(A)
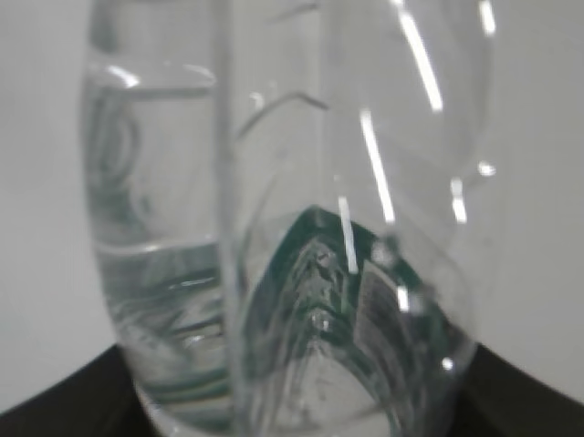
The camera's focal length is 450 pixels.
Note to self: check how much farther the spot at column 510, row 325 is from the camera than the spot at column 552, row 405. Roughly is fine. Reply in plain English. The extra depth of the spot at column 510, row 325 over the spot at column 552, row 405 is 237 mm.
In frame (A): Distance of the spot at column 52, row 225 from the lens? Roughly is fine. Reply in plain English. The distance from the camera to the spot at column 52, row 225 comes out to 340 mm.
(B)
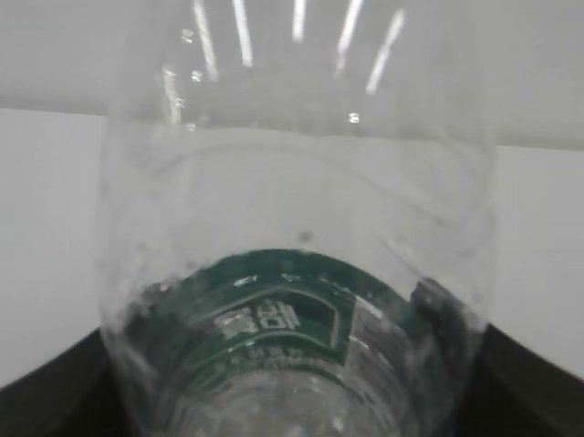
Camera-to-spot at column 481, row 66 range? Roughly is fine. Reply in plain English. The depth of the spot at column 481, row 66 is 339 mm.
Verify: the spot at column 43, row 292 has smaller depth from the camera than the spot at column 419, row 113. Yes
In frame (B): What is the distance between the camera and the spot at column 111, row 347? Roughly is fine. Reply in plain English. The estimated depth of the spot at column 111, row 347 from the camera is 86 mm.
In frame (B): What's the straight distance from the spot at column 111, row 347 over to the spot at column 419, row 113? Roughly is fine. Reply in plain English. The 3D distance between the spot at column 111, row 347 and the spot at column 419, row 113 comes to 322 mm.
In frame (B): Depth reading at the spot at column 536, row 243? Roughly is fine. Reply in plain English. From where the picture was taken, the spot at column 536, row 243 is about 237 mm away.
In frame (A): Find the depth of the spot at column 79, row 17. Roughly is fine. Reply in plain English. The spot at column 79, row 17 appears at a camera distance of 354 mm.
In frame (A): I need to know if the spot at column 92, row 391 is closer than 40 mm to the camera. No
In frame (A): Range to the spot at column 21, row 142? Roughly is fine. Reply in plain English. The z-distance from the camera to the spot at column 21, row 142 is 306 mm.
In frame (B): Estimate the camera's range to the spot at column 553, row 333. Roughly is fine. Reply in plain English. The distance between the lens and the spot at column 553, row 333 is 186 mm.
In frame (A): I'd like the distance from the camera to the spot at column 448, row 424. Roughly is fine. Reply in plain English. From the look of it, the spot at column 448, row 424 is 74 mm from the camera.
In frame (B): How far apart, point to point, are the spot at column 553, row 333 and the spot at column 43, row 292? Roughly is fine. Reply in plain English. The Euclidean distance from the spot at column 553, row 333 to the spot at column 43, row 292 measures 219 mm.
